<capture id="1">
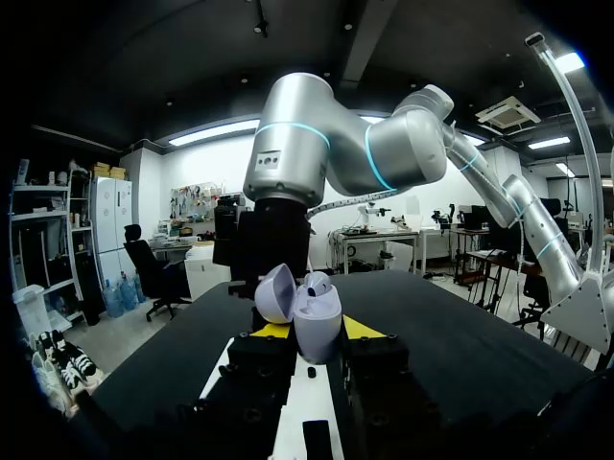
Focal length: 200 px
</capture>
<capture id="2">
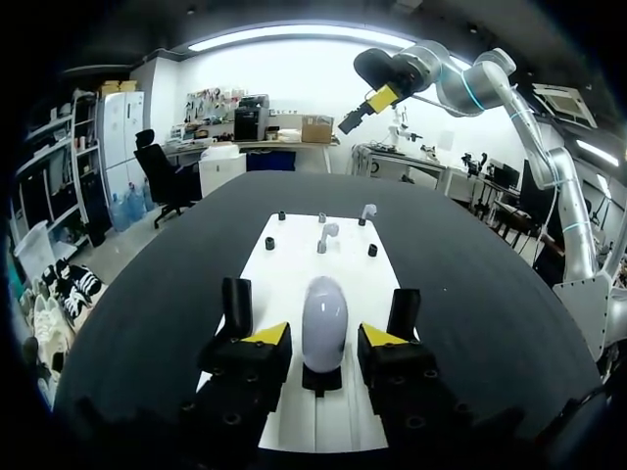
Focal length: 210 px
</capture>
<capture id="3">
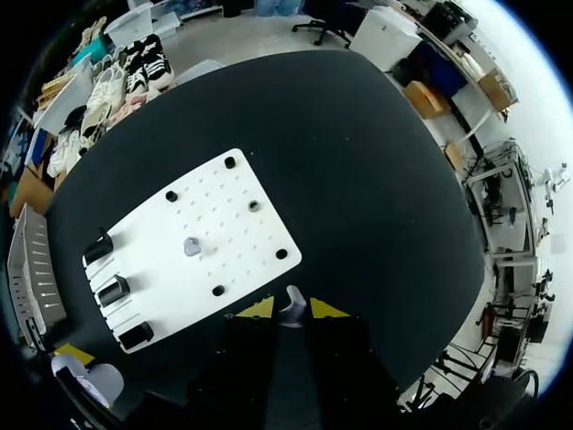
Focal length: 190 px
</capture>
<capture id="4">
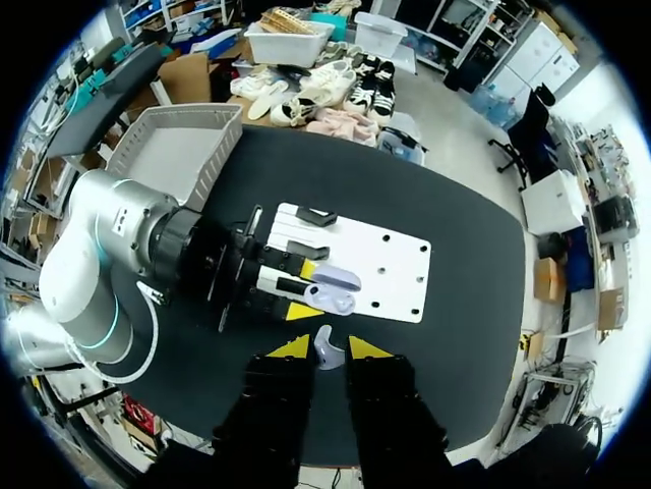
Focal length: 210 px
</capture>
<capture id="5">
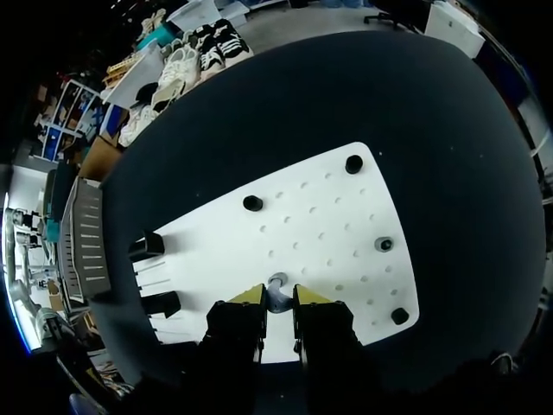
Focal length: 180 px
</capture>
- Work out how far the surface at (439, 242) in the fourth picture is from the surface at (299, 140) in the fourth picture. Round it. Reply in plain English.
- Close to 0.4 m.
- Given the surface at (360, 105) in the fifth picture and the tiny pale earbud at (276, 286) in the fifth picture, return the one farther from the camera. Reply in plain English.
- The surface at (360, 105) in the fifth picture, by depth.
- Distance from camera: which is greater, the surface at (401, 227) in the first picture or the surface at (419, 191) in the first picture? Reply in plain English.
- The surface at (419, 191) in the first picture.
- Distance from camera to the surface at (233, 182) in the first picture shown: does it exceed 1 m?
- yep
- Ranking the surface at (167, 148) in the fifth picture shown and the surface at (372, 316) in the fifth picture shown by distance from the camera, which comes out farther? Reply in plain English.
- The surface at (167, 148) in the fifth picture shown is further away.
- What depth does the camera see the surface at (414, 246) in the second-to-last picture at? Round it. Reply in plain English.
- Its depth is about 0.4 m.
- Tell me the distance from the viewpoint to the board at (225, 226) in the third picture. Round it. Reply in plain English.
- Estimated at 0.2 m.
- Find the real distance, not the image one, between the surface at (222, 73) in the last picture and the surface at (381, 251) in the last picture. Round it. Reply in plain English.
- About 0.3 m.
